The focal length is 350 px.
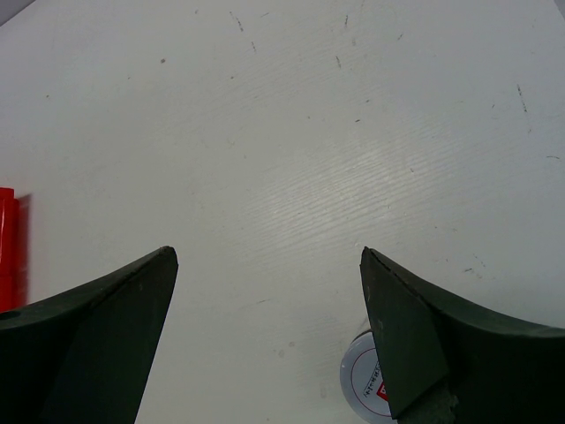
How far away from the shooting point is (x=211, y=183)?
399 mm

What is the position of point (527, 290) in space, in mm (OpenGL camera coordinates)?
(204, -61, -285)

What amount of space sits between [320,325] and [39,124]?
49.9cm

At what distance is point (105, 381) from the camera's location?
0.288 ft

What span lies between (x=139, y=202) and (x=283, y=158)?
197 millimetres

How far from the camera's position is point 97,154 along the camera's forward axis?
46.4cm

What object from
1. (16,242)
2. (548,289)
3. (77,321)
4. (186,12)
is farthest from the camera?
(16,242)

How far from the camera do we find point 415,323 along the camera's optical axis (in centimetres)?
9.3

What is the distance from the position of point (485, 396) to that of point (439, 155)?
0.290 meters

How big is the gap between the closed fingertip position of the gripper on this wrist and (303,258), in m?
0.208

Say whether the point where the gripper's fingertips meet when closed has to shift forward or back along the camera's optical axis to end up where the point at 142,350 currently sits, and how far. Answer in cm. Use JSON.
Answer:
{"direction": "back", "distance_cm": 3.8}

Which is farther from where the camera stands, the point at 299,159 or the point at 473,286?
the point at 299,159

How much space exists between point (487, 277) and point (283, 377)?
8.45 inches

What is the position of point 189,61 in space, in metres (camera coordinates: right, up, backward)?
(-0.116, 0.193, -0.426)

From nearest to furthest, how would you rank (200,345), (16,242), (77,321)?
(77,321) < (200,345) < (16,242)

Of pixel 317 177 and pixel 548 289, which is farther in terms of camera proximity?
pixel 317 177

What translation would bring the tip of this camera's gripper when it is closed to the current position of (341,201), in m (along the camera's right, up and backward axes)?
(0.065, 0.032, -0.196)

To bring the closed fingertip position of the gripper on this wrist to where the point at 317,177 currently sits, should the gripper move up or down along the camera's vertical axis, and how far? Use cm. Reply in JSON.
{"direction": "up", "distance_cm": 5.8}

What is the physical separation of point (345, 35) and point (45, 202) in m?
0.459

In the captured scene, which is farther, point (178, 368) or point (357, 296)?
point (178, 368)

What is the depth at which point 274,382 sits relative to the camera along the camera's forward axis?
352 mm

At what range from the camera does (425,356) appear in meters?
0.086

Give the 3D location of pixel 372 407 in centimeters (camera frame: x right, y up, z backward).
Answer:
(6.0, -12.8, -23.0)

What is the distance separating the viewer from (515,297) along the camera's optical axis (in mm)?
288

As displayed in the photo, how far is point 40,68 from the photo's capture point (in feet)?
1.706

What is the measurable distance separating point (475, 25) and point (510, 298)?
0.817 feet

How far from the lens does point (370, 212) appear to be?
335 millimetres
